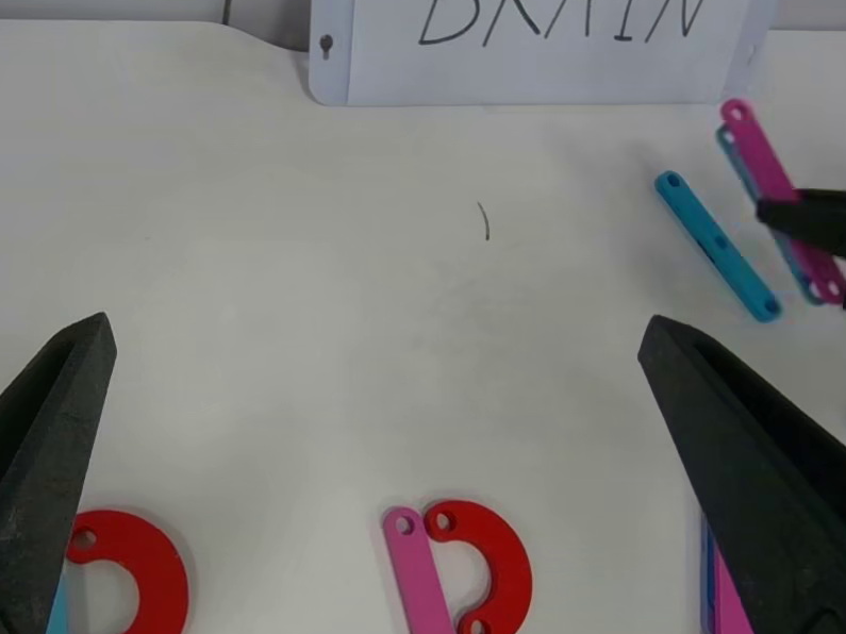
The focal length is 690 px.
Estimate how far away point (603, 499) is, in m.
0.355
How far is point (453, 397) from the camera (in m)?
0.356
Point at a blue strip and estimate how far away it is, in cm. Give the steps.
Position in the image: (745, 283)
Edges: (661, 174), (773, 319)
Apparent size = sqrt((773 - 661)^2 + (319 - 174)^2) = 183 px
Real size: about 11.7 cm
Depth = focal length * real size / apparent size = 690 * 11.7 / 183 = 44.1 cm
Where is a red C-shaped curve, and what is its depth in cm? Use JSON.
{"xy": [457, 519], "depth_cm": 32.6}
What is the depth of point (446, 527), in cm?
32.9
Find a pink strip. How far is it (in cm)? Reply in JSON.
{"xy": [404, 533], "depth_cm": 31.8}
